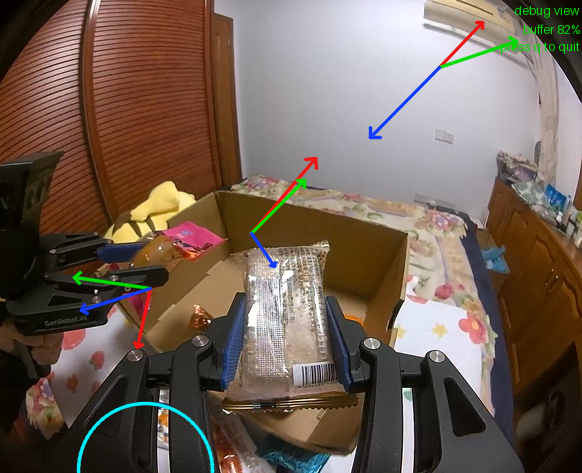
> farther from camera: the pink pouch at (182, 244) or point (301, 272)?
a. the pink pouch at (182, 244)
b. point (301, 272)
a. the pink pouch at (182, 244)
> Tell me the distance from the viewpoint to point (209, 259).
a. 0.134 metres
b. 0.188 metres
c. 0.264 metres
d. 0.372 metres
d. 0.372 metres
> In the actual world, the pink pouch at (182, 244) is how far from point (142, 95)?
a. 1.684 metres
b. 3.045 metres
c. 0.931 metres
c. 0.931 metres
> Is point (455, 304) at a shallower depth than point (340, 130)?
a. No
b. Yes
b. Yes
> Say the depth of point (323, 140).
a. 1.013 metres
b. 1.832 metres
b. 1.832 metres
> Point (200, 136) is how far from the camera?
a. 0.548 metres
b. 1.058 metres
b. 1.058 metres
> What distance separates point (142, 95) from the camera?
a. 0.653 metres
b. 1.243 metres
a. 0.653 metres
